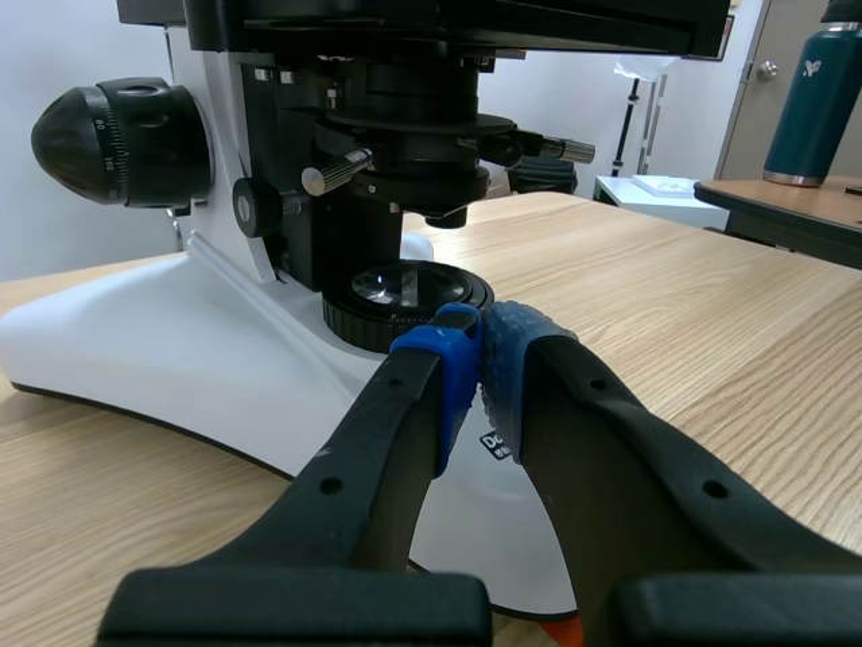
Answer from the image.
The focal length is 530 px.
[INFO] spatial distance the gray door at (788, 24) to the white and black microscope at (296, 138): 2.867 m
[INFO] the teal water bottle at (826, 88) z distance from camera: 0.832 m
